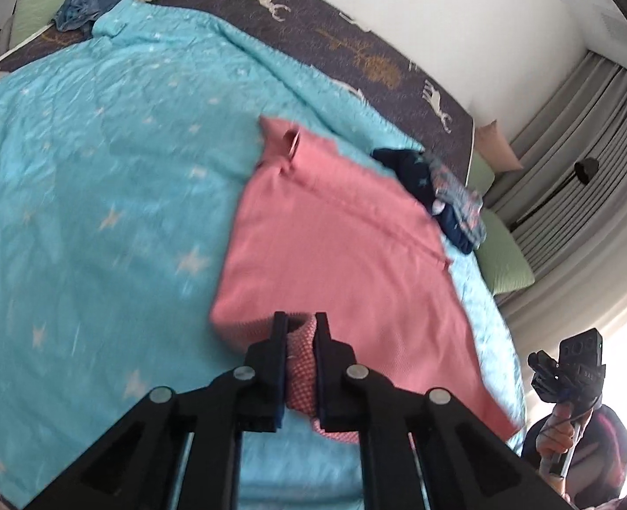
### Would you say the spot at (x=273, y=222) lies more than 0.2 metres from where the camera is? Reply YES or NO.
YES.

